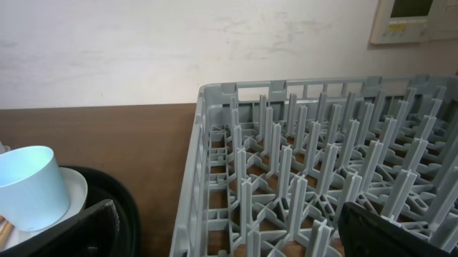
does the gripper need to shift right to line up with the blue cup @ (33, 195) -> no
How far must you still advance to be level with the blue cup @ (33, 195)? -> approx. 5.0 inches
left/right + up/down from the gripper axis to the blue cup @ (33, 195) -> left 8.4 inches / down 4.0 inches
